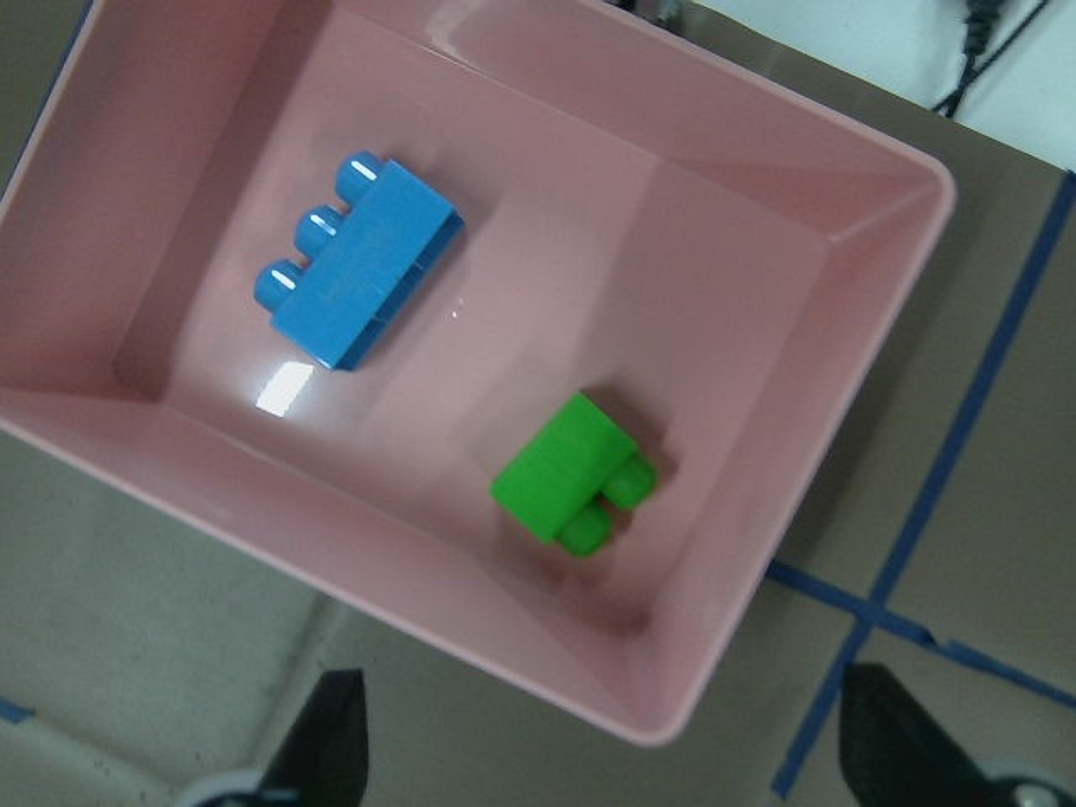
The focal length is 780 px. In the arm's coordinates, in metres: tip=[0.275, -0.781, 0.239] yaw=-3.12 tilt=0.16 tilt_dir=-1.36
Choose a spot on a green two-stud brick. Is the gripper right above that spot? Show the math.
Green two-stud brick: pixel (580, 461)
Where the gripper would land: (583, 548)
Offset right in the image ~ 0.000 m
Offset up in the image ~ 0.041 m
Image right, in the arm's axes = (cos(yaw), sin(yaw)) = (cos(-3.12), sin(-3.12)) = (-1.000, -0.022)
Image up, in the arm's axes = (-sin(yaw), cos(yaw)) = (0.022, -1.000)
Move = offset right * image right + offset up * image up = 0.000 * (-1.000, -0.022) + 0.041 * (0.022, -1.000) = (0.001, -0.041) m
Goal = tip + move = (0.275, -0.781) + (0.001, -0.041) = (0.276, -0.822) m
Distance to move = sqrt(0.001**2 + (-0.041)**2) = 0.041 m
Lined up (within 0.02 m)? 0.041 >= 0.02, so no
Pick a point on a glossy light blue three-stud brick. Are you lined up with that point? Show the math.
Glossy light blue three-stud brick: pixel (372, 253)
Where the gripper would land: (583, 548)
Offset right in the image ~ -0.093 m
Offset up in the image ~ 0.138 m
Image right, in the arm's axes = (cos(yaw), sin(yaw)) = (cos(-3.12), sin(-3.12)) = (-1.000, -0.022)
Image up, in the arm's axes = (-sin(yaw), cos(yaw)) = (0.022, -1.000)
Move = offset right * image right + offset up * image up = -0.093 * (-1.000, -0.022) + 0.138 * (0.022, -1.000) = (0.096, -0.136) m
Goal = tip + move = (0.275, -0.781) + (0.096, -0.136) = (0.371, -0.917) m
Distance to move = sqrt(0.096**2 + (-0.136)**2) = 0.166 m
Lined up (within 0.02 m)? 0.166 >= 0.02, so no
